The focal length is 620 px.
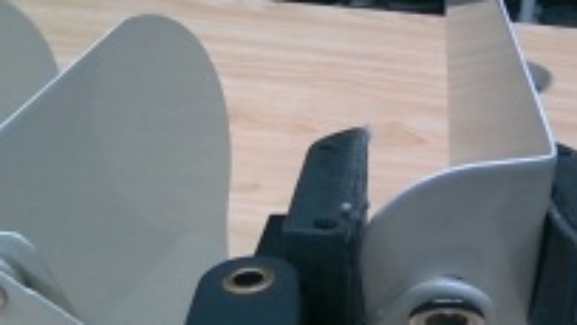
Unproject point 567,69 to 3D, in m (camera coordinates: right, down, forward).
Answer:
(0.192, -0.065, 0.400)

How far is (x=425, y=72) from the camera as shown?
41.9cm

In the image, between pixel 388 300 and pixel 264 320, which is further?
pixel 388 300

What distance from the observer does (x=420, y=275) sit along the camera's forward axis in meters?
0.083

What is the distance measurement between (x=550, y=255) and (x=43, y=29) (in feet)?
1.747

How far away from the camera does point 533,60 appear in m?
0.414

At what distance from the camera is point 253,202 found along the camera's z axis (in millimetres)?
333

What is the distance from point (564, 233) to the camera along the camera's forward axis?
0.241ft

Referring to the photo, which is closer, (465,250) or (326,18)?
(465,250)

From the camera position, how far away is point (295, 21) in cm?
50.7

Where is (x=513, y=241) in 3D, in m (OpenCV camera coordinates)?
(0.031, 0.011, 0.081)

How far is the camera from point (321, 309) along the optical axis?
7.8 cm

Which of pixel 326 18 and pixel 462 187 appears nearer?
pixel 462 187

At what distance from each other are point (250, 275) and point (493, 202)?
33 mm

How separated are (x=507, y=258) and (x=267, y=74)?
0.370 meters

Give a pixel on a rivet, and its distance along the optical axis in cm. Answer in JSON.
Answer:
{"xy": [442, 323], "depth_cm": 8.4}

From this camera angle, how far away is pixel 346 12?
0.510m
